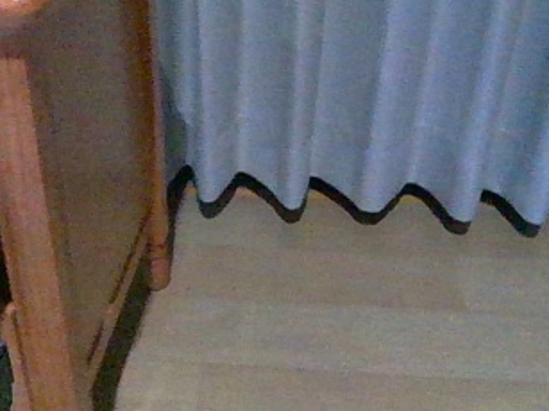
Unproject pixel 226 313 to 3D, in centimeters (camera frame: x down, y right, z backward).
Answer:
(14.3, -6.5, -94.3)

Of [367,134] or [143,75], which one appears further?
[367,134]

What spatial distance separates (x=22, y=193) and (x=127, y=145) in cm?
23.6

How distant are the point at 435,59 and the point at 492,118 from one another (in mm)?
115

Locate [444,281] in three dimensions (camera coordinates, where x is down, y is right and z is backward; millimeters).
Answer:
(108, 240, -1024)

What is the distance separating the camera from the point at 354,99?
3.411ft

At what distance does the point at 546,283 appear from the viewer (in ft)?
3.380

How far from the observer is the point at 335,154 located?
3.609 feet

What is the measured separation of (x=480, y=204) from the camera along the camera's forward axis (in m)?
1.212

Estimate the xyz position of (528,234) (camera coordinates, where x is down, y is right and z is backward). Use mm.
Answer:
(46, 398, -1139)

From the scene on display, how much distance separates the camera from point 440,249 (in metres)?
1.095

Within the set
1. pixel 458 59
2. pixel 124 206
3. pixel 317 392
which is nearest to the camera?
pixel 124 206

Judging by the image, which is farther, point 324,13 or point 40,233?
point 324,13

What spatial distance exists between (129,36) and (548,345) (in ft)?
2.089

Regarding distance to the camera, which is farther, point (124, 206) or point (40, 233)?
point (124, 206)

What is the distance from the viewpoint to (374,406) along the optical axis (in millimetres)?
811

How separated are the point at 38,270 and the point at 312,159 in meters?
0.667

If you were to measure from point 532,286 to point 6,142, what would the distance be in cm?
80.9

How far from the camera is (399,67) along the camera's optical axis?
0.983 meters

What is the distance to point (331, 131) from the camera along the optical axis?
107.6cm

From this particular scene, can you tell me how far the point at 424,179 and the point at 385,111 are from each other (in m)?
0.165

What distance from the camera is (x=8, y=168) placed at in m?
0.442

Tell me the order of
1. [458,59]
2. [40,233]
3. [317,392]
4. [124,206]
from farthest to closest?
[458,59], [317,392], [124,206], [40,233]
